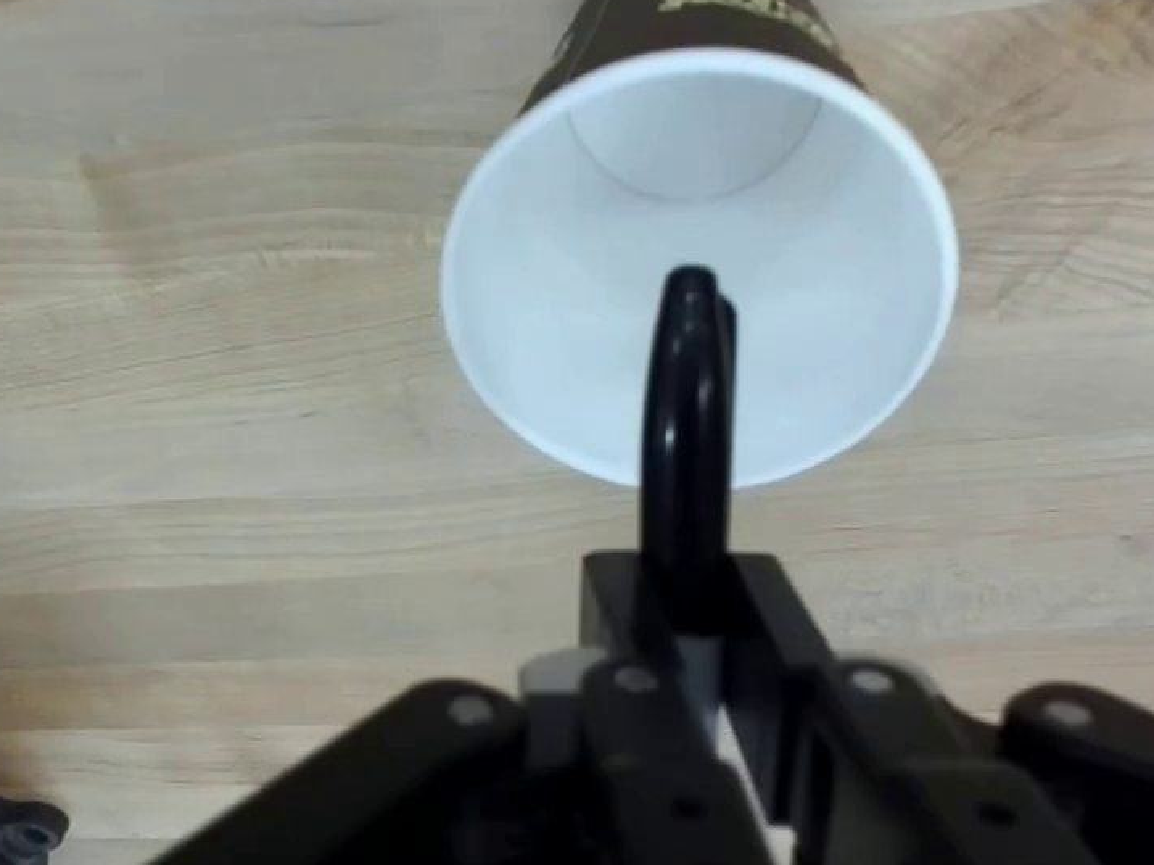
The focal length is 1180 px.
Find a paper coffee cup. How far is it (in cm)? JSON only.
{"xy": [699, 150], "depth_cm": 29.0}
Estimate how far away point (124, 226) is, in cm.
34.0
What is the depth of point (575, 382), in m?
0.25
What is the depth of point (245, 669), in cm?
47.3
